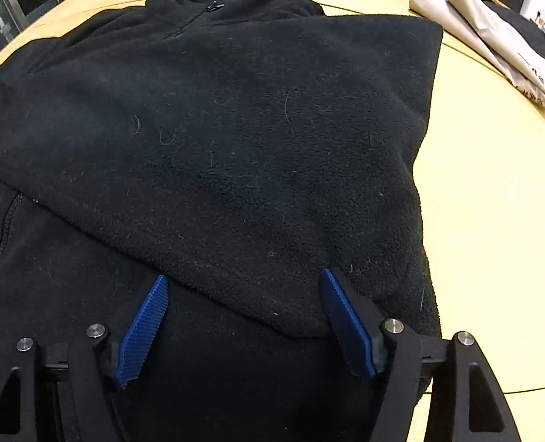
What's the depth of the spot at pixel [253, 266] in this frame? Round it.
0.11 m from the camera.
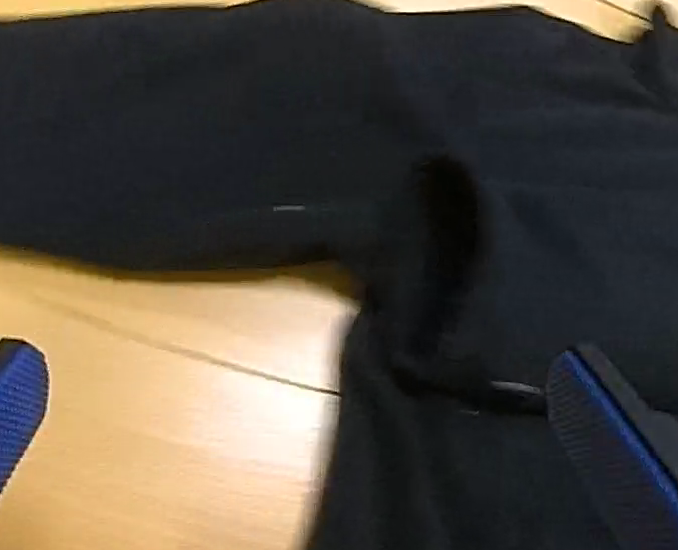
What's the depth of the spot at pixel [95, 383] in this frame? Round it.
0.26 m from the camera.
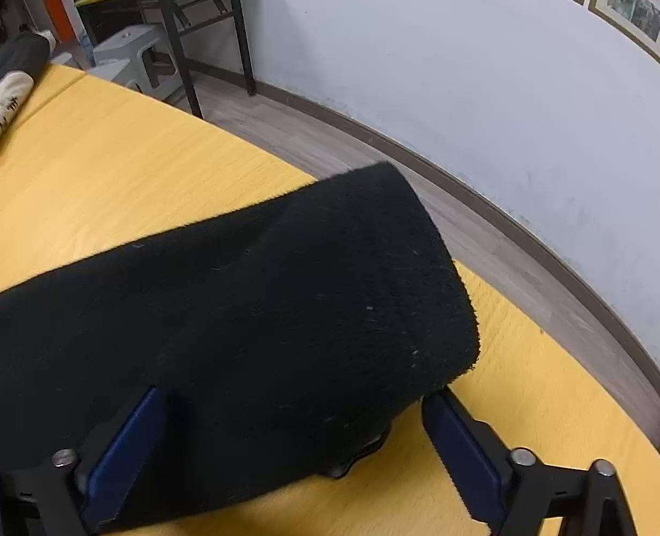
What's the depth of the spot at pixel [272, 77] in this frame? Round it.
1.38 m from the camera.
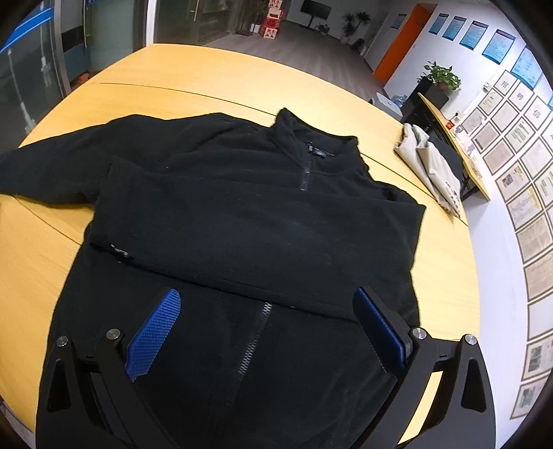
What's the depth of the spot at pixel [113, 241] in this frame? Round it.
0.22 m from the camera.
